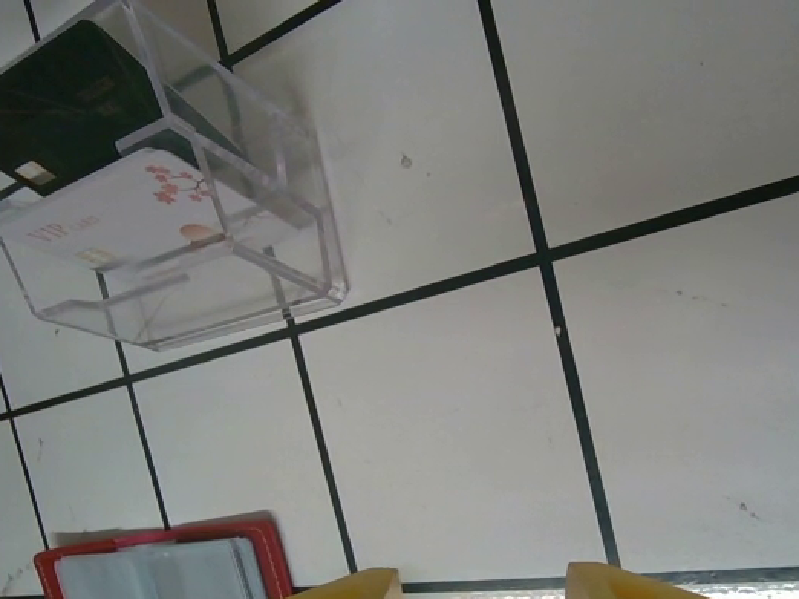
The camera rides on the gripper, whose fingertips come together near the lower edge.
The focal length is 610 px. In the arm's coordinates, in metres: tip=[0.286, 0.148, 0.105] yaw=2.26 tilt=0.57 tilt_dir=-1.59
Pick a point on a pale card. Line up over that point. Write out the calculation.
Pale card: pixel (118, 230)
Where the gripper would land: (621, 458)
Gap right in the picture ≈ -0.158 m
Gap up in the picture ≈ 0.074 m
Picture right, in the arm's axes = (cos(yaw), sin(yaw)) = (cos(2.26), sin(2.26)) = (-0.636, 0.772)
Picture up, in the arm's axes = (-sin(yaw), cos(yaw)) = (-0.772, -0.636)
Move = gap right · picture right + gap up · picture up = -0.158 · (-0.636, 0.772) + 0.074 · (-0.772, -0.636) = (0.043, -0.169) m
Goal = tip + move = (0.286, 0.148) + (0.043, -0.169) = (0.329, -0.021) m
Distance to move = √(0.043² + (-0.169)²) = 0.174 m
Already lined up (within 0.02 m)? 0.174 ≥ 0.02, so no
